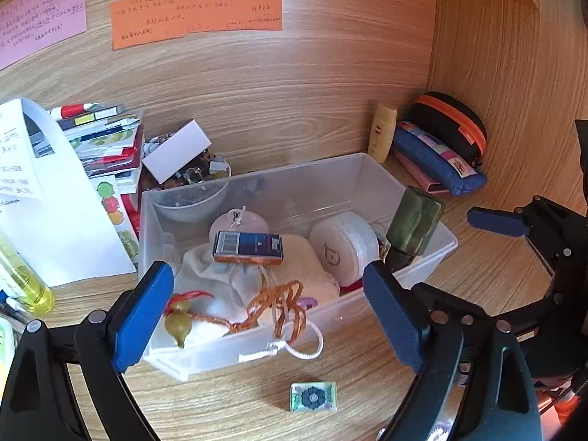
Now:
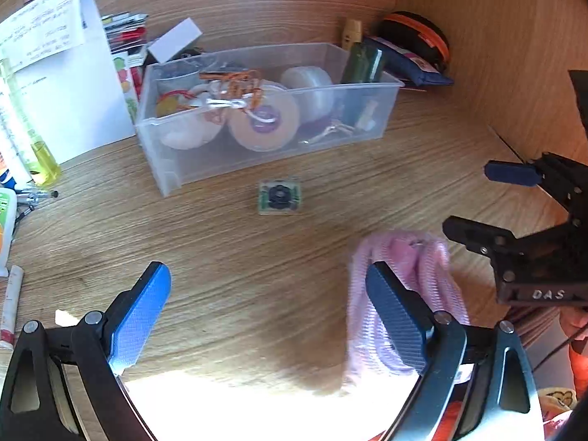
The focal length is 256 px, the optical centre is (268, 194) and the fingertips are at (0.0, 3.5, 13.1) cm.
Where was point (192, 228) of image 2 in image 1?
[220, 424]
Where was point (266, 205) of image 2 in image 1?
[299, 407]
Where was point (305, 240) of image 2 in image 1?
[337, 434]
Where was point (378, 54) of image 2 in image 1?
[438, 209]
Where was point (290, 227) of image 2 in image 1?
[323, 423]
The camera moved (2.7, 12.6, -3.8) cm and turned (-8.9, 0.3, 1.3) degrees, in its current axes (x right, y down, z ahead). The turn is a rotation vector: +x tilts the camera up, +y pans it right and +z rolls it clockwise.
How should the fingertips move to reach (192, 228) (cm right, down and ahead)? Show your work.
In image 1: (220, 424)
Lens distortion: too large to triangulate
Depth ≈ 19.6 cm
Right of the camera ≈ -6.0 cm
Down from the camera ≈ 2.7 cm
Offset = (right, down, depth) - fingertips = (-6.0, 2.7, 19.6) - (0.0, 3.5, 13.1) = (-6.0, -0.8, 6.5) cm
Between the fingers? no
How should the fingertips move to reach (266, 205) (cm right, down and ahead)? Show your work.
In image 1: (299, 407)
Lens distortion: too large to triangulate
Depth ≈ 19.8 cm
Right of the camera = (x - centre x) × depth / focal length = (266 - 268) × 19.8 / 256 = -0.2 cm
Down from the camera = (y - centre y) × depth / focal length = (205 - 194) × 19.8 / 256 = 0.9 cm
Offset = (right, down, depth) - fingertips = (-0.2, 0.9, 19.8) - (0.0, 3.5, 13.1) = (-0.2, -2.6, 6.7) cm
Between the fingers? no
